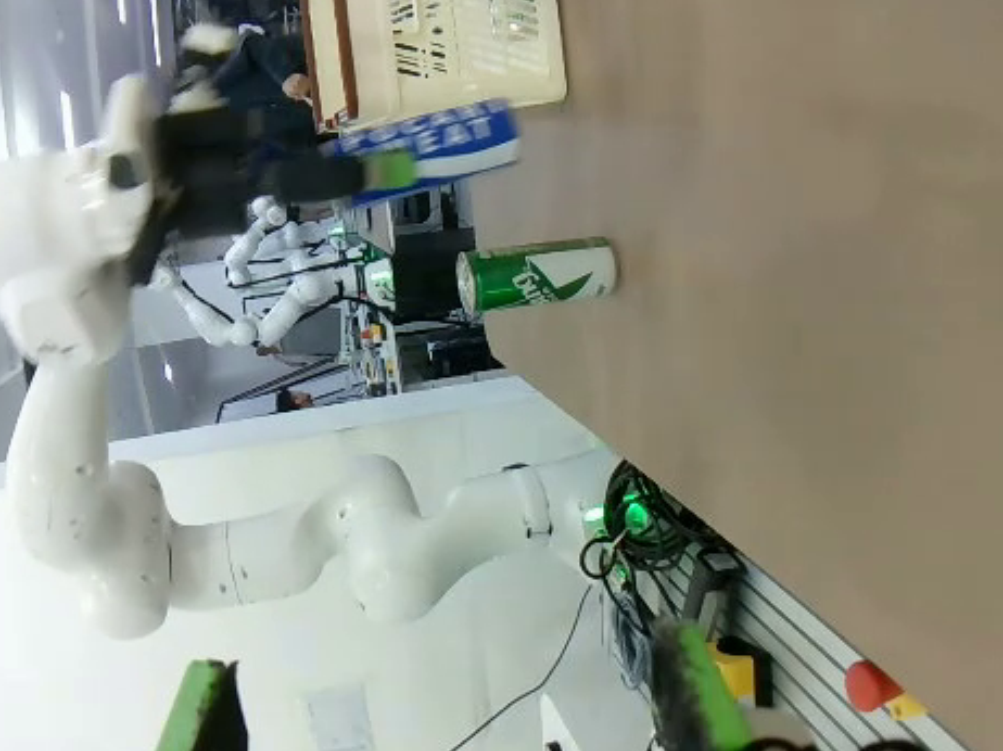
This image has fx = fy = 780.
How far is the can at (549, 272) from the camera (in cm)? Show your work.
Actual span ≈ 13.5 cm
Edge pixels: (459, 283), (614, 265)
Apparent span = √((614 - 459)² + (283 - 265)²) = 156 px
Distance from the camera = focal length · actual span / apparent span = 780 · 13.5 / 156 = 67.5 cm
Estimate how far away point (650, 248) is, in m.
0.592
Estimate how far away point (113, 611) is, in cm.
83.4
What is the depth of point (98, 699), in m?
2.000
